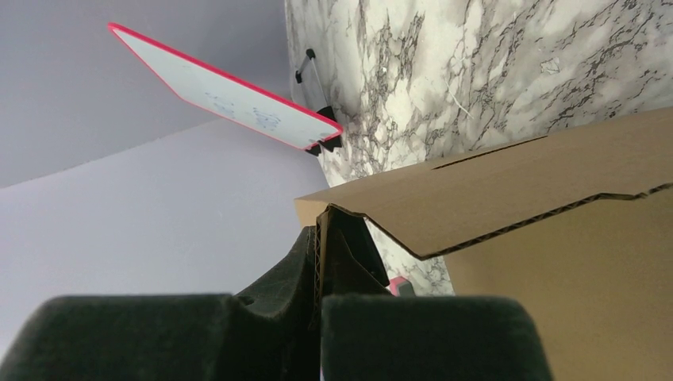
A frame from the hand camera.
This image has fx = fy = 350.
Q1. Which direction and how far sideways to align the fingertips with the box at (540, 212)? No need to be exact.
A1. 53mm right

